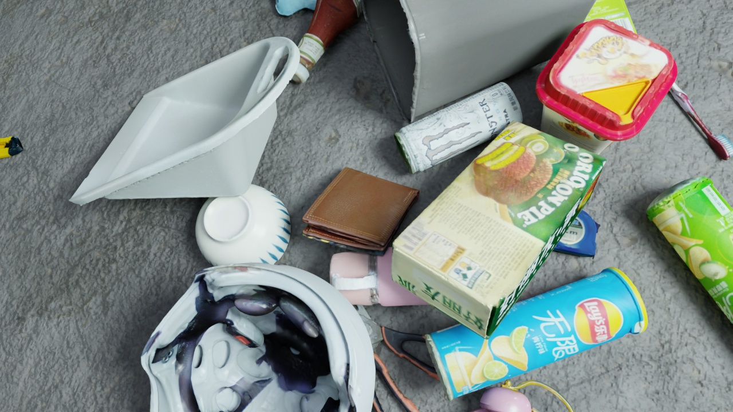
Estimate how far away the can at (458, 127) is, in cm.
63.5
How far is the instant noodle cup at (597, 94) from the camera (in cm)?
58.5
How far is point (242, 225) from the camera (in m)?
0.605
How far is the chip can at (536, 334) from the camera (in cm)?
54.0
